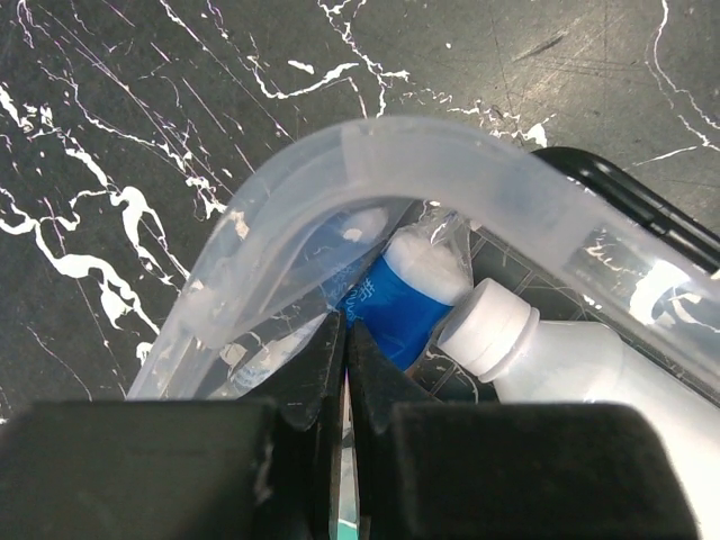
* **the point at (243, 123) depth from viewpoint:** 177 millimeters
* **the point at (691, 198) range from camera:** 144 millimeters
* **distance from camera to the point at (199, 199):** 189 millimeters
* **d(the point at (691, 198), the point at (264, 145)):** 153 millimeters
* **the point at (36, 44) camera distance:** 194 millimeters
* **the point at (266, 178) depth from viewpoint:** 177 millimeters
* **range the point at (199, 199) to the point at (243, 123):** 38 millimeters
